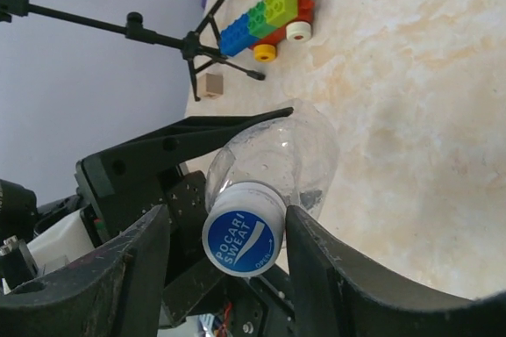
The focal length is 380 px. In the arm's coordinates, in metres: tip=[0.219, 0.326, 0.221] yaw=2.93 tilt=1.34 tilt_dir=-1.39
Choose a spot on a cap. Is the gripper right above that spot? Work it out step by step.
Cap: pixel (244, 225)
Going straight down, the gripper lands at: (489, 227)
Gap right in the image ≈ 0.014 m, after correcting for the viewing angle (in raw pixels, the point is left of the landing spot)
Gap up in the image ≈ -0.006 m
Image right, in the arm's axes = (cos(yaw), sin(yaw)) = (cos(2.93), sin(2.93)) = (-0.978, 0.210)
Image up, in the arm's axes = (-sin(yaw), cos(yaw)) = (-0.210, -0.978)
Move = gap right × image right + gap up × image up = 0.014 × (-0.978, 0.210) + (-0.006) × (-0.210, -0.978) = (-0.012, 0.009) m
Target = tip + move = (0.219, 0.326) + (-0.012, 0.009) = (0.207, 0.335) m
Distance to move = √((-0.012)² + 0.009²) = 0.015 m
Lined up (within 0.02 m)? 0.015 < 0.02, so yes
